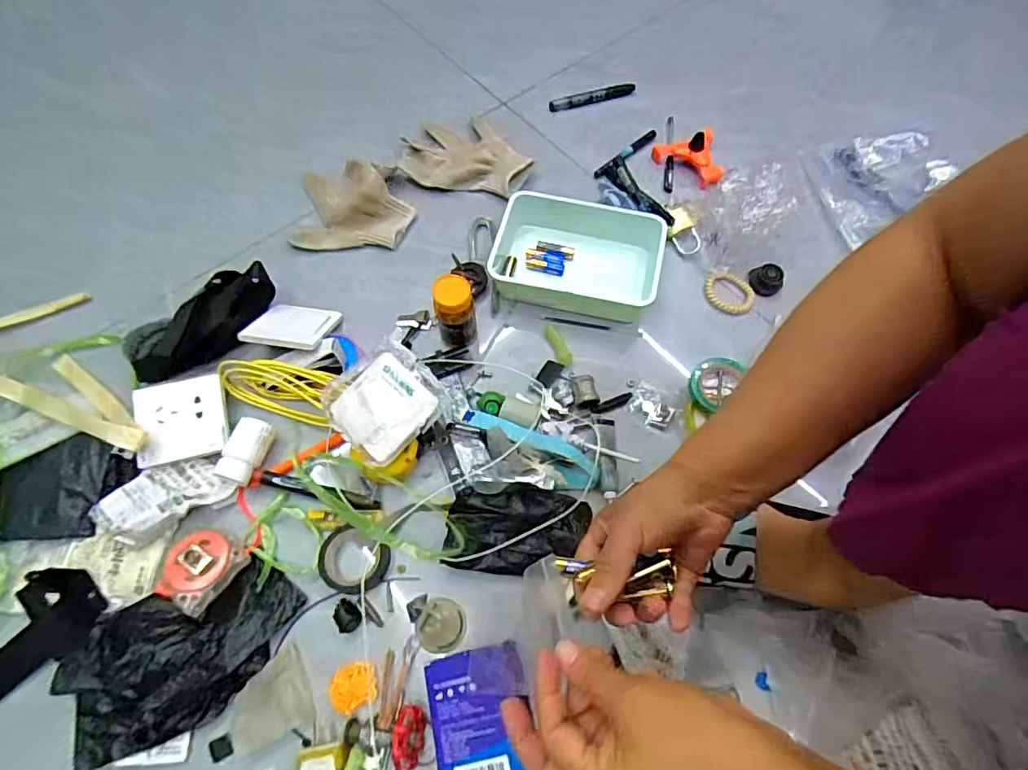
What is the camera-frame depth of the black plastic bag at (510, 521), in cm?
51.4
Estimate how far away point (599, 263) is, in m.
0.615
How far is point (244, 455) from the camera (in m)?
0.539
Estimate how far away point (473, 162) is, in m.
0.726
